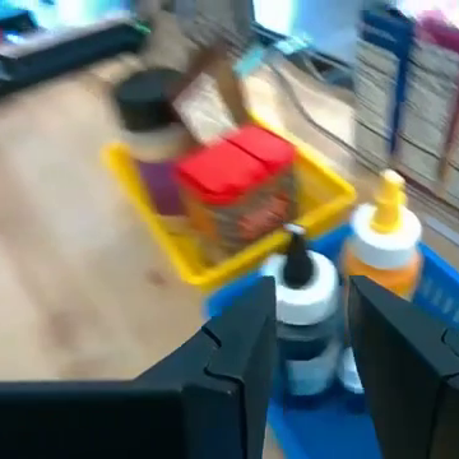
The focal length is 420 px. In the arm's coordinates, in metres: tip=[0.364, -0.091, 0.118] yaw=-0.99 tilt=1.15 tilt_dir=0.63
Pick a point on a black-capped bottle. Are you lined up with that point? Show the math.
Black-capped bottle: pixel (302, 300)
Going straight down, the gripper lands at: (334, 457)
Error right in the picture ≈ -0.007 m
Error up in the picture ≈ 0.024 m
Picture right, in the arm's axes = (cos(yaw), sin(yaw)) = (cos(-0.99), sin(-0.99)) = (0.549, -0.836)
Picture up, in the arm's axes = (-sin(yaw), cos(yaw)) = (0.836, 0.549)
Move = error right · picture right + error up · picture up = -0.007 · (0.549, -0.836) + 0.024 · (0.836, 0.549) = (0.016, 0.019) m
Target = tip + move = (0.364, -0.091) + (0.016, 0.019) = (0.380, -0.072) m
Distance to move = √(0.016² + 0.019²) = 0.025 m
Lined up (within 0.02 m)? 0.025 ≥ 0.02, so no
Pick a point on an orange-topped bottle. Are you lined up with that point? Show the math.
Orange-topped bottle: pixel (386, 242)
Going straight down, the gripper lands at: (334, 457)
Error right in the picture ≈ 0.028 m
Error up in the picture ≈ 0.050 m
Picture right, in the arm's axes = (cos(yaw), sin(yaw)) = (cos(-0.99), sin(-0.99)) = (0.549, -0.836)
Picture up, in the arm's axes = (-sin(yaw), cos(yaw)) = (0.836, 0.549)
Move = error right · picture right + error up · picture up = 0.028 · (0.549, -0.836) + 0.050 · (0.836, 0.549) = (0.057, 0.004) m
Target = tip + move = (0.364, -0.091) + (0.057, 0.004) = (0.421, -0.087) m
Distance to move = √(0.057² + 0.004²) = 0.057 m
Lined up (within 0.02 m)? 0.057 ≥ 0.02, so no
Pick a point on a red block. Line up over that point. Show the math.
Red block: pixel (239, 172)
Going straight down, the gripper lands at: (334, 457)
Error right in the picture ≈ -0.039 m
Error up in the picture ≈ 0.116 m
Picture right, in the arm's axes = (cos(yaw), sin(yaw)) = (cos(-0.99), sin(-0.99)) = (0.549, -0.836)
Picture up, in the arm's axes = (-sin(yaw), cos(yaw)) = (0.836, 0.549)
Move = error right · picture right + error up · picture up = -0.039 · (0.549, -0.836) + 0.116 · (0.836, 0.549) = (0.076, 0.096) m
Target = tip + move = (0.364, -0.091) + (0.076, 0.096) = (0.440, 0.005) m
Distance to move = √(0.076² + 0.096²) = 0.122 m
Already lined up (within 0.02 m)? 0.122 ≥ 0.02, so no
